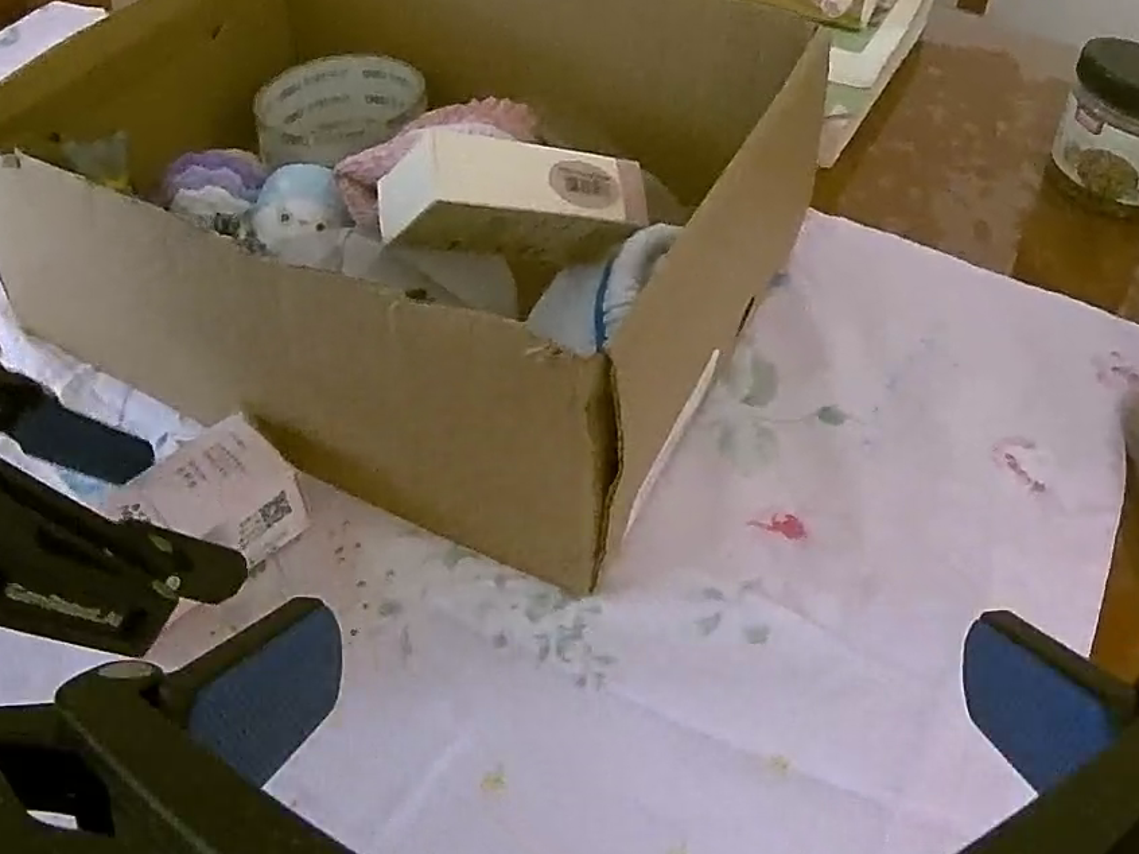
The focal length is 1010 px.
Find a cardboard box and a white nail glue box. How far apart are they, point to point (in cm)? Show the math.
Cardboard box: at (446, 415), depth ≈ 26.9 cm
White nail glue box: at (461, 190), depth ≈ 28.7 cm
Offset in the image plane ≈ 6.5 cm
Depth offset = 28.7 − 26.9 = 1.8 cm
Straight-line distance = √(offset in the image plane² + depth offset²) = √(6.5² + 1.8²) = 6.7 cm
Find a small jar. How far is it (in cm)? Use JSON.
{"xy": [1134, 105], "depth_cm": 45.2}
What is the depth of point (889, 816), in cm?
26.0
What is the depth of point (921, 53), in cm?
61.8
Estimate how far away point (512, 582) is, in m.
0.310
